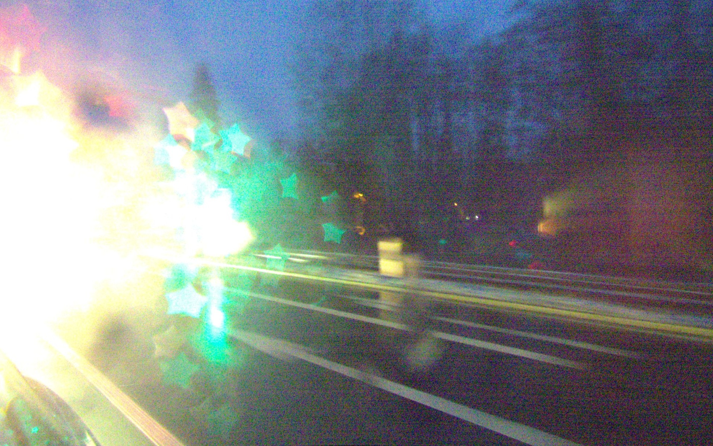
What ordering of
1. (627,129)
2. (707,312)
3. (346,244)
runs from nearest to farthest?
(707,312), (627,129), (346,244)

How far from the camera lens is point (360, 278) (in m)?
9.47

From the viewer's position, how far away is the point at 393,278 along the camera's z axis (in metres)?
9.75

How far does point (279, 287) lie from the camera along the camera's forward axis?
105 feet

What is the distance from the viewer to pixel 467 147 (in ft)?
177

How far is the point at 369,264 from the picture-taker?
14560 millimetres

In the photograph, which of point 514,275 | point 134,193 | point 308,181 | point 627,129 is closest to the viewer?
point 514,275

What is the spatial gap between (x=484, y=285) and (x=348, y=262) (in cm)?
724

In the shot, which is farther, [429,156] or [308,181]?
[429,156]

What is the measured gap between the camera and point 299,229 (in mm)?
29138

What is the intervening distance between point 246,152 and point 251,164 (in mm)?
2554

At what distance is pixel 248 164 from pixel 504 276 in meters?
67.4

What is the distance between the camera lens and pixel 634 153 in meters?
18.9

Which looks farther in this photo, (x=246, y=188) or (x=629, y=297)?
(x=246, y=188)

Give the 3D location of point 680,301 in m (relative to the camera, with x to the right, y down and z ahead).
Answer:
(7.35, 1.73, 8.27)

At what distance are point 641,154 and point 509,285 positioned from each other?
1301 centimetres

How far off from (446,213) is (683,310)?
41.4m

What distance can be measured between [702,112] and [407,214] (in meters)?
28.4

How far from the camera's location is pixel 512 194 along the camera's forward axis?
76.0ft

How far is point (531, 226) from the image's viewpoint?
67550mm

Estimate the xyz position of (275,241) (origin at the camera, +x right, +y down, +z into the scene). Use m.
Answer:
(-5.96, 1.52, 29.38)

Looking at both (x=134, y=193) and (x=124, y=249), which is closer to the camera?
(x=124, y=249)

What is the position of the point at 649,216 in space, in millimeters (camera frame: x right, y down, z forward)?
(14909, -236, 18493)
